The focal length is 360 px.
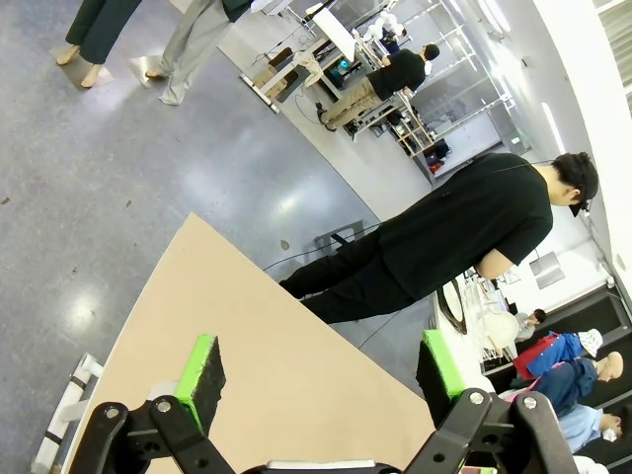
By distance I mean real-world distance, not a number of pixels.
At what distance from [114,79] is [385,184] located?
3577mm

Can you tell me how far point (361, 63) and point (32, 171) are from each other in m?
3.855

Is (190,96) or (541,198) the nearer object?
(541,198)

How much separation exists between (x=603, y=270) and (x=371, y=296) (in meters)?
4.961

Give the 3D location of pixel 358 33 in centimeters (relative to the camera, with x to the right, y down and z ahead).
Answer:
(56.6, -270.9, 407.2)

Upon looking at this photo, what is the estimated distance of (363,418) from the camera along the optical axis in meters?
0.748

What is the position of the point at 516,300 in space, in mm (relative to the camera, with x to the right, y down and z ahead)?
(3041, 879, 4768)

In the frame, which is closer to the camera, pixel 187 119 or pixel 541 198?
pixel 541 198

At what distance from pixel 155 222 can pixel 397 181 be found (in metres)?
4.114

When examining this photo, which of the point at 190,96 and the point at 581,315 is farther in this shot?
the point at 581,315

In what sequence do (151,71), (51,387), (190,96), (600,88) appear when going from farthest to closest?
(600,88) → (190,96) → (151,71) → (51,387)

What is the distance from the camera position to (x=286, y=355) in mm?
653

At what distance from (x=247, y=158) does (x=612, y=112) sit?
11.624 feet

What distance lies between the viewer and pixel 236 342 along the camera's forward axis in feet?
1.884

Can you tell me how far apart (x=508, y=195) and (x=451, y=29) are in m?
4.999

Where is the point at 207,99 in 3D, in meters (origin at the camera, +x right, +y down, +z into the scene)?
(-0.759, -1.012, 2.321)

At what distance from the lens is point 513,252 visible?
0.951 meters

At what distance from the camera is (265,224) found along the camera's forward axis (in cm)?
221.5

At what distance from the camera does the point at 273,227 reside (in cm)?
227.7

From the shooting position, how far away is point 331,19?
2.808 metres

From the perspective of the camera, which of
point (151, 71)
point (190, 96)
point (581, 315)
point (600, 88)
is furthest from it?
point (581, 315)

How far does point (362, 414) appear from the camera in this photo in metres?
0.753

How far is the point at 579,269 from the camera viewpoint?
434.9 centimetres
